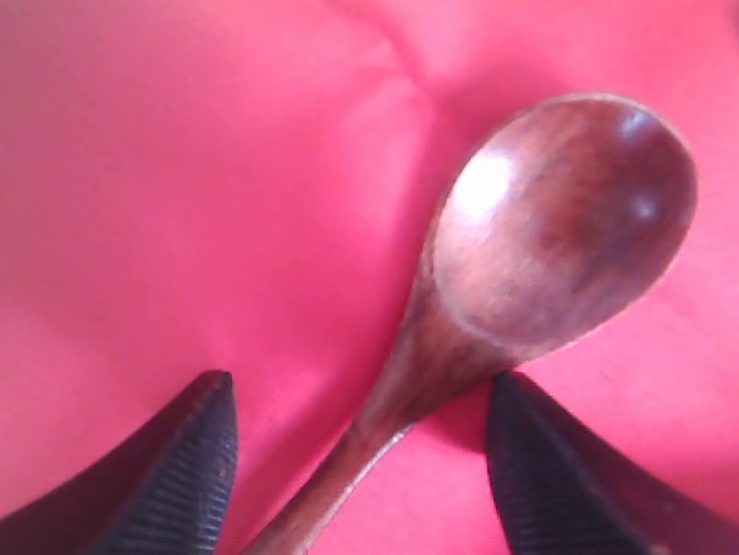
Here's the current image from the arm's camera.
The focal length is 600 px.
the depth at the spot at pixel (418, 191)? About 12.3 cm.
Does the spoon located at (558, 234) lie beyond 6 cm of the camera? Yep.
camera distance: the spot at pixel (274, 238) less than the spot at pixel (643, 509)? Nope.
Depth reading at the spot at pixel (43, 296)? About 13.3 cm.
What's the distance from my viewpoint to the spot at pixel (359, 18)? About 12.2 cm.
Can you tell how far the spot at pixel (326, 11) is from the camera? About 12.2 cm.
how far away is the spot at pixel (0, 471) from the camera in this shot About 13.8 cm.
